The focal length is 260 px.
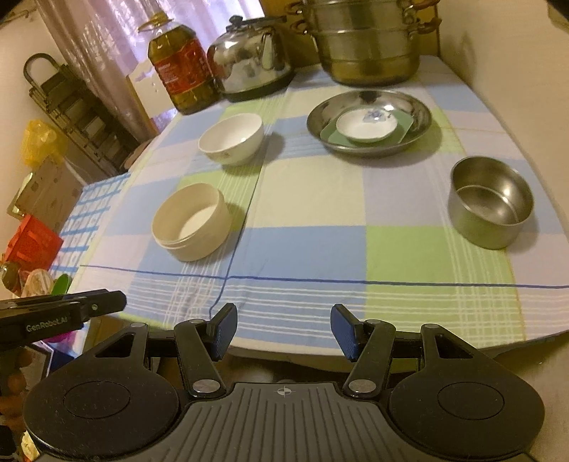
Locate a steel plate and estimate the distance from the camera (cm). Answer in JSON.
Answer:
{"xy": [420, 117], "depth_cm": 36.7}

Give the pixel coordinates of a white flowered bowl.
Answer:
(231, 139)

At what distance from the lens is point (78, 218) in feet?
4.101

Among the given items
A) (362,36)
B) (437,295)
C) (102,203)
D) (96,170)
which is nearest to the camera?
(437,295)

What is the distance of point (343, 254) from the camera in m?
0.304

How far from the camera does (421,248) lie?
27.5cm

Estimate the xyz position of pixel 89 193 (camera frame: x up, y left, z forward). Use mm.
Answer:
(351, 1283, 1385)

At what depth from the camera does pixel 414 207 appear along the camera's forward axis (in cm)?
30.9

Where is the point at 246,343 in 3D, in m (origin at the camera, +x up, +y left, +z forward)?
(-0.106, 0.041, 0.277)

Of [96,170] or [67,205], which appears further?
[96,170]

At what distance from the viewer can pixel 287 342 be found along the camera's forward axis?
0.868ft

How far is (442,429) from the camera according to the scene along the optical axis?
0.038m

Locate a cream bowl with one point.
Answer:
(192, 221)

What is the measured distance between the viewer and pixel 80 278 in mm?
441

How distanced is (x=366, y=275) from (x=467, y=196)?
183mm

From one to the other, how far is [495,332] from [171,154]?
28.36 inches

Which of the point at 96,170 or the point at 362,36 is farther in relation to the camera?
the point at 96,170

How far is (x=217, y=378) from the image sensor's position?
0.060 meters

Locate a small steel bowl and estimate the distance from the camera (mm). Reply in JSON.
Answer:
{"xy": [492, 206], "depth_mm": 271}

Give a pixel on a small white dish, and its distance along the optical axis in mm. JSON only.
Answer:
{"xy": [366, 124], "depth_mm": 428}

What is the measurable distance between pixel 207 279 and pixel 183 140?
1.482ft

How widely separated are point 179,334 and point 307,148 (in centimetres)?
42.0
